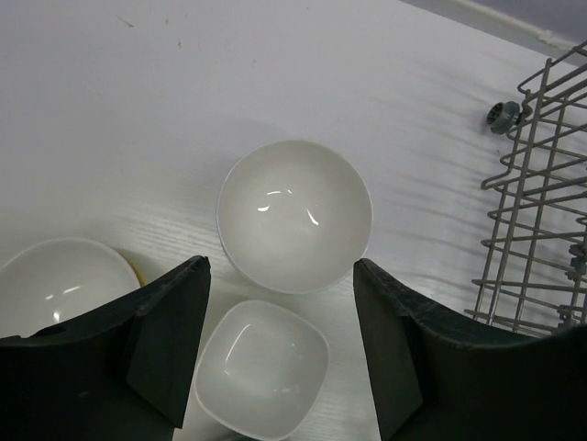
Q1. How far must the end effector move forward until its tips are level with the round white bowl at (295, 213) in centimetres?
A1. 14.0 centimeters

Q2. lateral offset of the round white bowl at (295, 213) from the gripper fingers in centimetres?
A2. right 0.6 centimeters

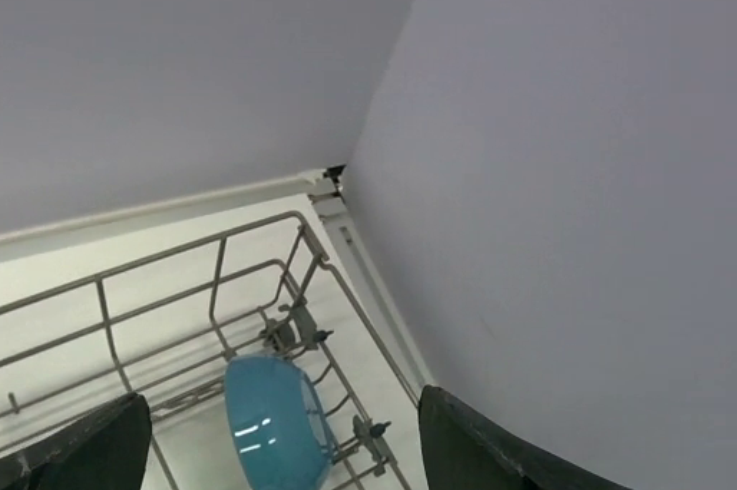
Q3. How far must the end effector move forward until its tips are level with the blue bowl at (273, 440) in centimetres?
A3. 9.0 centimeters

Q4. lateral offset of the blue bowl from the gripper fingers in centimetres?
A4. left 1.3 centimeters

